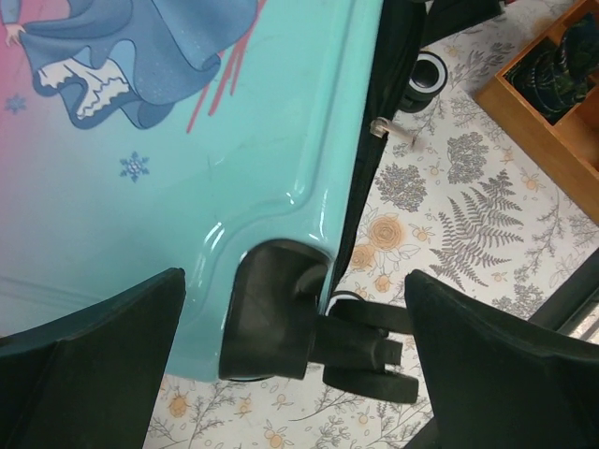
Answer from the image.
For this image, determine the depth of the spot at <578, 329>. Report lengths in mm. Looks like 415 millimeters.
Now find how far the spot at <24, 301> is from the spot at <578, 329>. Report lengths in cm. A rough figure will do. About 52 centimeters apart.
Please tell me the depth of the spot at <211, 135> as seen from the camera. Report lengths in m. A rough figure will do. It's 0.19 meters away.
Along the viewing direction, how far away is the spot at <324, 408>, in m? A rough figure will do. Roughly 0.38 meters from the viewpoint.
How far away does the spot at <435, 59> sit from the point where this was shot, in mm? It's roughly 408 millimeters from the lens.
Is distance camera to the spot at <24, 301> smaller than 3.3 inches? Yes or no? No.
